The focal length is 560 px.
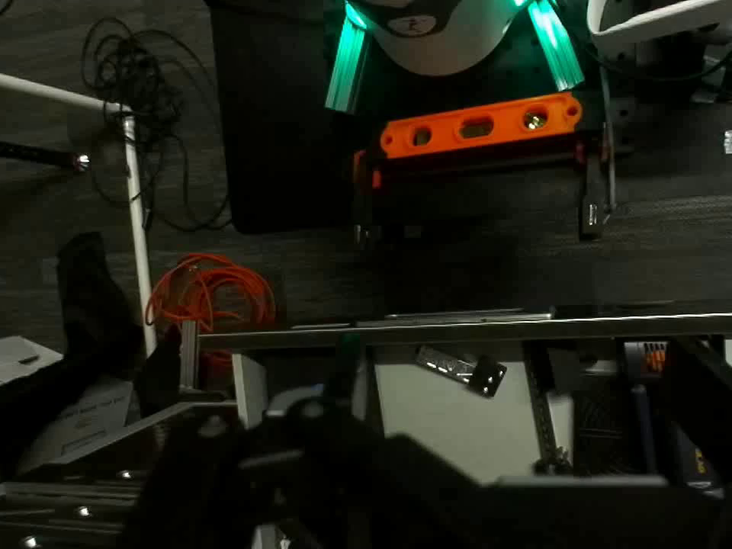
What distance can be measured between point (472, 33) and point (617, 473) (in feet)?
1.49

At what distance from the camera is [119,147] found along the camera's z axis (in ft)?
5.77

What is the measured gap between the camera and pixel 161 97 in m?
1.68

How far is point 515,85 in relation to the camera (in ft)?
1.75

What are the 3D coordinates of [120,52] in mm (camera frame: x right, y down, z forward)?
(-715, -648, 1706)

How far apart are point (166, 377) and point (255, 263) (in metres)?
0.42

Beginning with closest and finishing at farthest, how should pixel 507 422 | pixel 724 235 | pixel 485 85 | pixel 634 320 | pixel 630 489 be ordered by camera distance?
pixel 630 489 < pixel 634 320 < pixel 485 85 < pixel 507 422 < pixel 724 235

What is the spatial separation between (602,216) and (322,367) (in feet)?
1.11

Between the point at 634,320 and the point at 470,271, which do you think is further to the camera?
the point at 470,271

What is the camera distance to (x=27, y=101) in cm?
189.0

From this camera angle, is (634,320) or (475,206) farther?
(475,206)

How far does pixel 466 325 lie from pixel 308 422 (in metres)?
0.44

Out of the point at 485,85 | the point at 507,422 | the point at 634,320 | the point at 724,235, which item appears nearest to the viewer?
the point at 634,320

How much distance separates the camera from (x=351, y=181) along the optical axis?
61.7 centimetres

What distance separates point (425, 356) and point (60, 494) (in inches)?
29.75

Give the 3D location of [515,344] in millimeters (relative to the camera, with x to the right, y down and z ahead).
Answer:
(160, 75, 589)

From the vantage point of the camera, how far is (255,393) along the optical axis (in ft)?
2.20

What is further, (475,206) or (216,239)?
(216,239)

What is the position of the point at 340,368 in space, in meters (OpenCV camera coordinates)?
(-0.006, 0.023, 0.135)

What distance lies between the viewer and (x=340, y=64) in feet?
1.88

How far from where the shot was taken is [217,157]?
1636mm

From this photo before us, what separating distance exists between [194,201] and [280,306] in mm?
403

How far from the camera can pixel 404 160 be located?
0.56m
